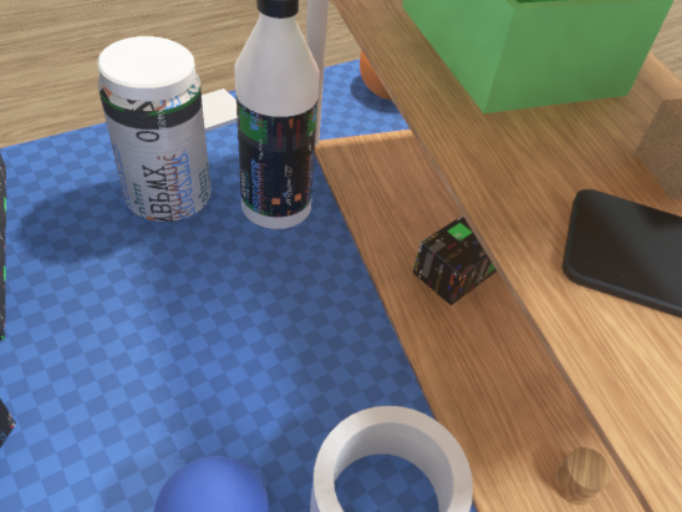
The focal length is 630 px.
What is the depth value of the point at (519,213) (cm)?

Approximately 36.7 centimeters

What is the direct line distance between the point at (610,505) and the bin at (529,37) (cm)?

Approximately 32.5 centimeters

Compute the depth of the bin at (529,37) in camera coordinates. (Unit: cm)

Approximately 39.5 centimeters

